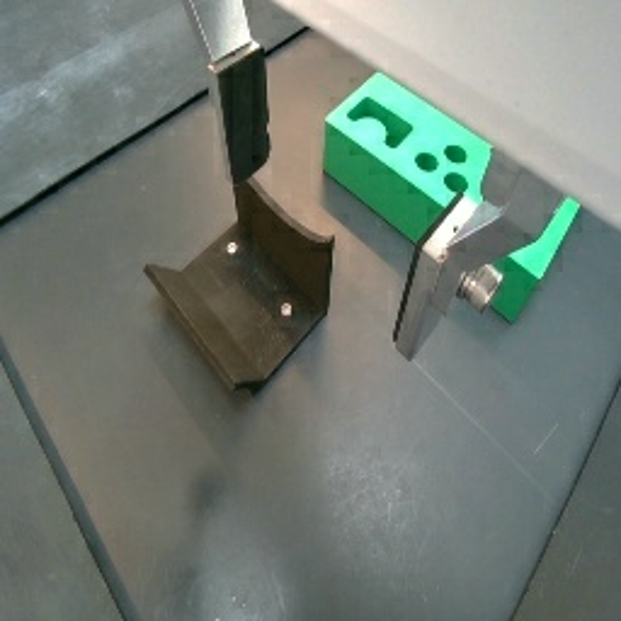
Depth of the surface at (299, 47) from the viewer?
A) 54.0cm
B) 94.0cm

A) 54.0cm

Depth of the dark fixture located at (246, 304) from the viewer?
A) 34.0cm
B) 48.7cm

A) 34.0cm

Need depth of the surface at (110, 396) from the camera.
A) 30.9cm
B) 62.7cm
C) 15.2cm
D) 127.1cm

A) 30.9cm

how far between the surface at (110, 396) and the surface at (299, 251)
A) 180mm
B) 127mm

A) 180mm

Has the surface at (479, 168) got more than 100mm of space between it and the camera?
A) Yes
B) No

A) Yes

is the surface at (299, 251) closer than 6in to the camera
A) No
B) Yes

A) No

